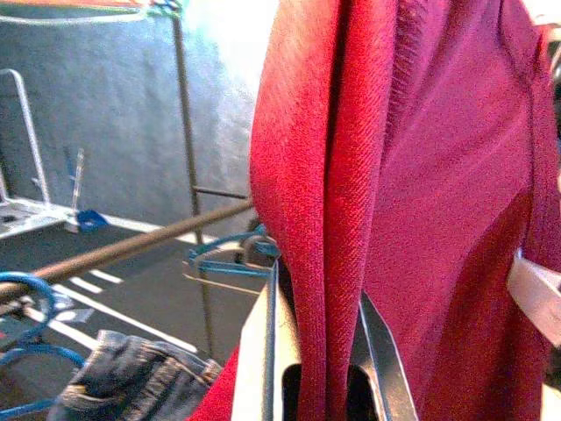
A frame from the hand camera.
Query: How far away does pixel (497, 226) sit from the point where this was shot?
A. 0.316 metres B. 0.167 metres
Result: B
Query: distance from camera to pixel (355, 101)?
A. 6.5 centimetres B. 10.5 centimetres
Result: A
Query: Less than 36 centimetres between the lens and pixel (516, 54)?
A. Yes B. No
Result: A
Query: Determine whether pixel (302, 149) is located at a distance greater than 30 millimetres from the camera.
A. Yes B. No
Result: A
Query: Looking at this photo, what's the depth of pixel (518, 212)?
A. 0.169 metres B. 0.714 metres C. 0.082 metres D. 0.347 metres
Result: A
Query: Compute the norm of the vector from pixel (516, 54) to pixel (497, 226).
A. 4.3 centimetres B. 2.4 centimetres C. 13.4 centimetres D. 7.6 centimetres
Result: D
